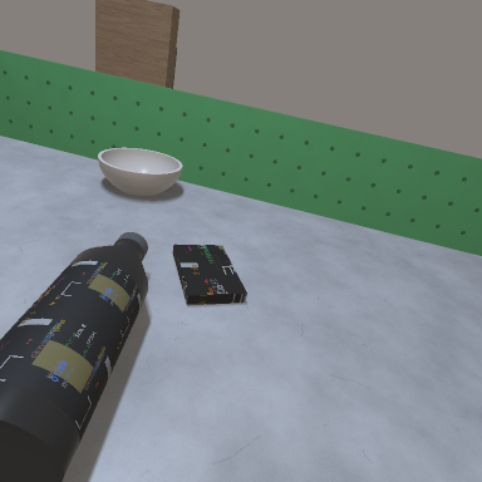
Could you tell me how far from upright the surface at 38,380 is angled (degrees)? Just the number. 69
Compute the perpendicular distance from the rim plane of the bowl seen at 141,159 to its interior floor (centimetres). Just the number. 4.3
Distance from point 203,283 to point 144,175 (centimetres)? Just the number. 21.7
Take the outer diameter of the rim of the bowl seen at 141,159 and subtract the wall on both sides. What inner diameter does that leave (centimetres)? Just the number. 11.9
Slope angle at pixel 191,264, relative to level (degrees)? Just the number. 0
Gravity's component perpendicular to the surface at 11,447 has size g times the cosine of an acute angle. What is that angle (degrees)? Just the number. 90
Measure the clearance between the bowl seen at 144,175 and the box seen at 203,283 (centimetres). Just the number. 14.2
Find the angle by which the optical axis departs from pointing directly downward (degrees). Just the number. 62
